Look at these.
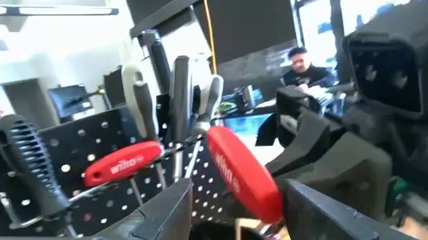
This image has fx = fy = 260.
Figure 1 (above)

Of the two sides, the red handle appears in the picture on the left.
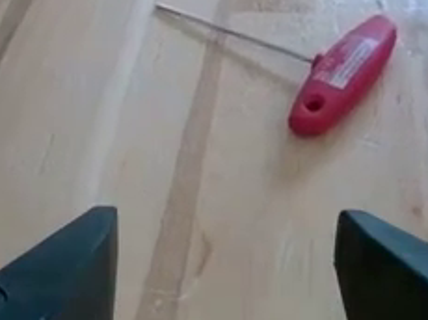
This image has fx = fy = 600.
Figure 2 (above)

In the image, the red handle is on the right.
